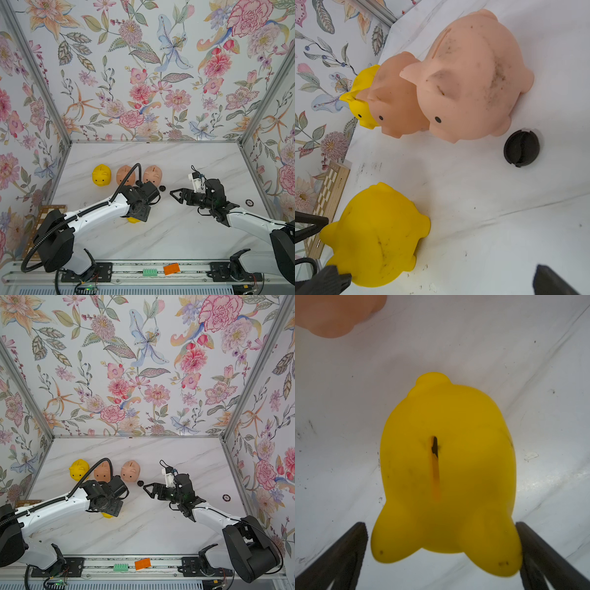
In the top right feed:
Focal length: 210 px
Operator: From the camera, how far is the black round plug at (520, 147)?
Robot: around 20.9 cm
Operator: How wide does the black round plug at (520, 147) measure?
Robot: around 3.5 cm
